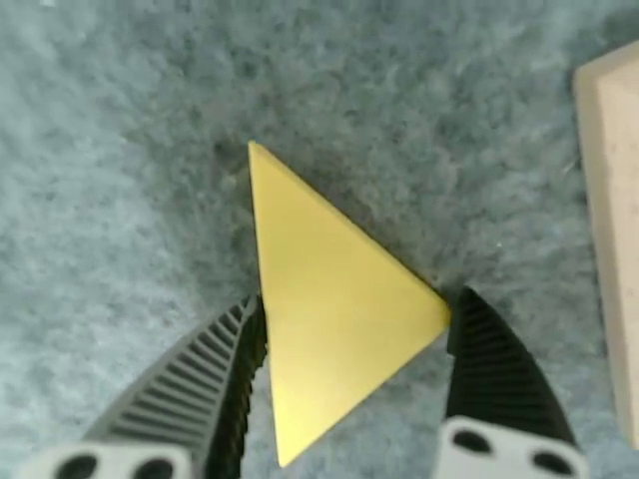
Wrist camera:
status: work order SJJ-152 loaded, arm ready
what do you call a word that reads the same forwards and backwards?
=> A palindrome
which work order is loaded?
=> SJJ-152
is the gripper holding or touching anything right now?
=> Yes, a yellow triangular piece is between its fingers, and they appear to be touching it.
Determine whether the spot at pixel (445, 31) or the spot at pixel (392, 299) is closer to the camera. Reply in plain English.
=> Comparing the spot at pixel (445, 31) and the spot at pixel (392, 299), the smaller distance from the camera belongs to the spot at pixel (445, 31).
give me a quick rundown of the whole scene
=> A flat yellow triangle sits between two dark, ridged gripper fingers over a mottled grey surface. Part of a pale beige object shows at the right edge. The fingers are attached to light-coloured mounts at the bottom of the view.
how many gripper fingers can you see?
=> Two gripper fingers are visible.
